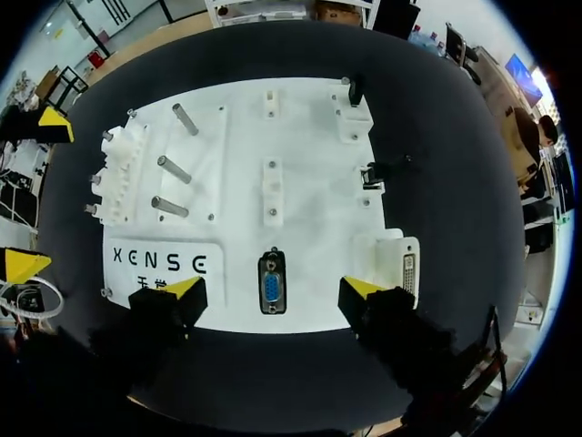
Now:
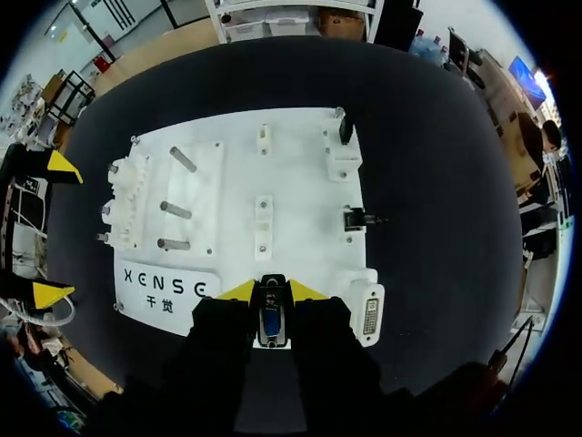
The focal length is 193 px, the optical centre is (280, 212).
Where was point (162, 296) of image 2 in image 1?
[155, 275]
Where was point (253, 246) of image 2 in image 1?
[261, 210]
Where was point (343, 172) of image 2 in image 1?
[354, 134]
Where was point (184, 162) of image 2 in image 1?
[185, 123]
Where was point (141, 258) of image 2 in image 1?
[132, 233]
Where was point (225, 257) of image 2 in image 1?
[230, 224]
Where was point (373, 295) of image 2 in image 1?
[409, 250]
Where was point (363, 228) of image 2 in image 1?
[381, 185]
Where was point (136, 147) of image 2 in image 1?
[133, 119]
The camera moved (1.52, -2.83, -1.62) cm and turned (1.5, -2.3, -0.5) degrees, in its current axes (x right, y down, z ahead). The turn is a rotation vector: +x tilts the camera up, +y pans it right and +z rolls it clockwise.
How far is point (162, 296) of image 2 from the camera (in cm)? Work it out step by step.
In image 1: (155, 275)
Lens distortion: too large to triangulate
Estimated depth: about 16.5 cm
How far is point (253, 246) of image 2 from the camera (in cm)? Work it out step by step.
In image 1: (261, 210)
Lens distortion: small
With the camera's turn undone = (261, 210) rotated by (-1.5, 2.3, 0.5) degrees = (269, 215)
Shift in y = 215 - 246 = -31 px
Pixels from centre = 215 - 212 = 3 px
Depth = (focal length * move down - pixels from centre * move ahead) / shift = (193 * (-2.83) - 3 * (-1.62)) / (-31) = (-546.19 - (-4.86)) / (-31) = -541.33 / (-31) = 17.5 cm
